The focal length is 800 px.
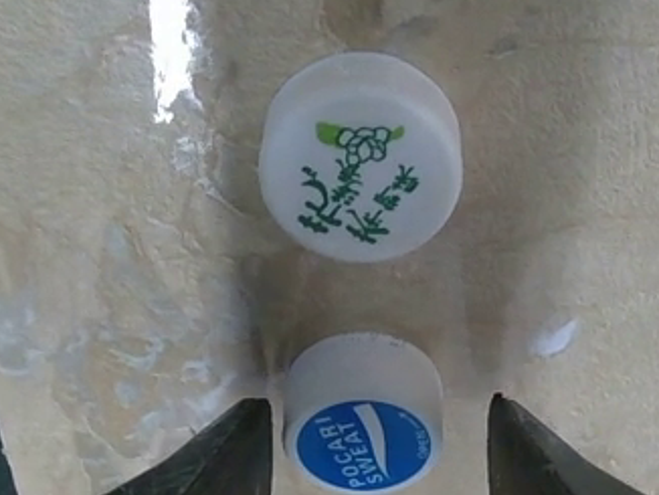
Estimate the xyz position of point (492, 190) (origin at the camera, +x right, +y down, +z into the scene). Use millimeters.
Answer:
(26, -9, 128)

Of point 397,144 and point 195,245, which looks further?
point 195,245

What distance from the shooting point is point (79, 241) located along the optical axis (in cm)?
13.8

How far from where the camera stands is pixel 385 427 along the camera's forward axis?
139 mm

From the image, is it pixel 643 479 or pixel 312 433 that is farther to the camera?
pixel 643 479

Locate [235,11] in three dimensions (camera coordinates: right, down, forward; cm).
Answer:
(-1.3, -3.3, 11.5)

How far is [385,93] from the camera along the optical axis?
0.112m

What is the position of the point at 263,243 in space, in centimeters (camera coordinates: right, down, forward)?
(-1.1, -0.1, 13.6)

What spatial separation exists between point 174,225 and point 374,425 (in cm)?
4.9

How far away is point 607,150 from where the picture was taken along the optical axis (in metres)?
0.123

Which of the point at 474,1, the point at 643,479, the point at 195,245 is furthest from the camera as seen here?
the point at 643,479

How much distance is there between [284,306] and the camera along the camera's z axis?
144mm

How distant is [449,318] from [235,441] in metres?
0.047

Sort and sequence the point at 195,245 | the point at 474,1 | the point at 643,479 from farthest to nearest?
1. the point at 643,479
2. the point at 195,245
3. the point at 474,1

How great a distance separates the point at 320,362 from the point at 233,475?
3.7 cm

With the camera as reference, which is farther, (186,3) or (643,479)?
(643,479)

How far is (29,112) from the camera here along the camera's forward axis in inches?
4.94

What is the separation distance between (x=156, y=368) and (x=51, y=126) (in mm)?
51

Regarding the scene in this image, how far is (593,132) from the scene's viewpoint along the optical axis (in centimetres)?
12.2

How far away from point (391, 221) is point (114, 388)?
0.071 m

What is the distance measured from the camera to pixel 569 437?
16.0cm

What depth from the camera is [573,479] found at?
0.317 ft

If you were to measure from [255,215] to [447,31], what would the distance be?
0.043m
